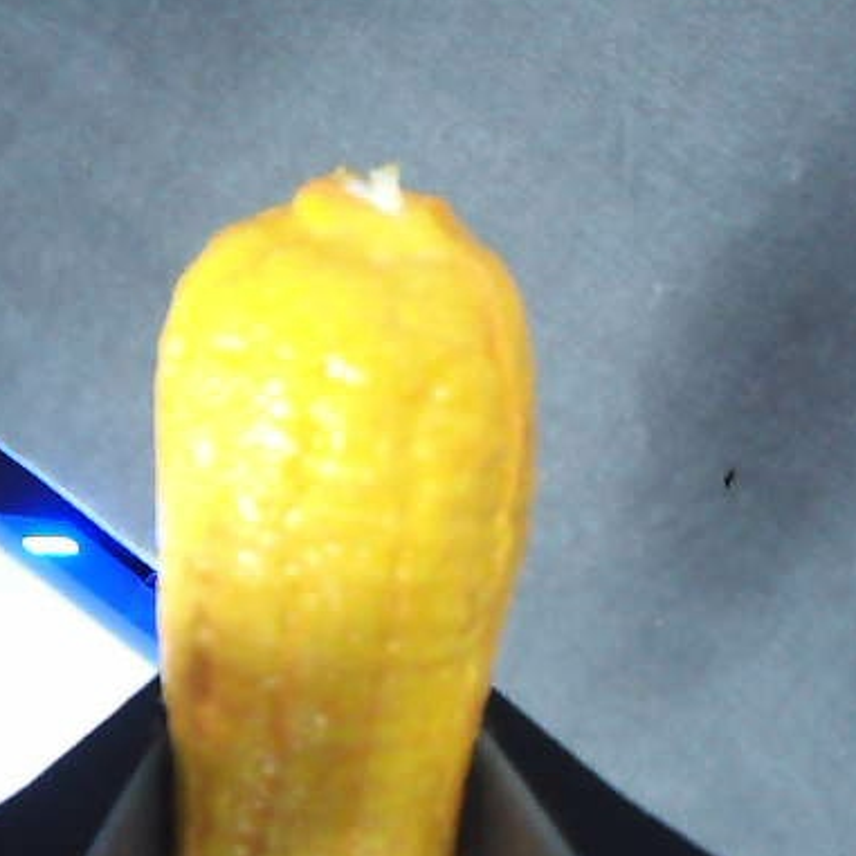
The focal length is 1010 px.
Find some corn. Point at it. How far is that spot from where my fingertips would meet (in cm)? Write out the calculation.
Where the fingertips would meet: pixel (327, 695), depth: about 13.4 cm
Corn: pixel (342, 594), depth: about 9.4 cm
Forward = object depth - fingertip depth = 9.4 - 13.4 = -4.0 cm
Right of the fingertips: about 0.1 cm
Down from the fingertips: about -1.7 cm
Distance = sqrt(forward^2 + right^2 + down^2) = sqrt((-4.0)^2 + 0.1^2 + (-1.7)^2) = 4.3 cm
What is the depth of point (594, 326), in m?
0.32
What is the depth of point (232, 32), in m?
0.33
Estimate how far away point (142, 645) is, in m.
0.34
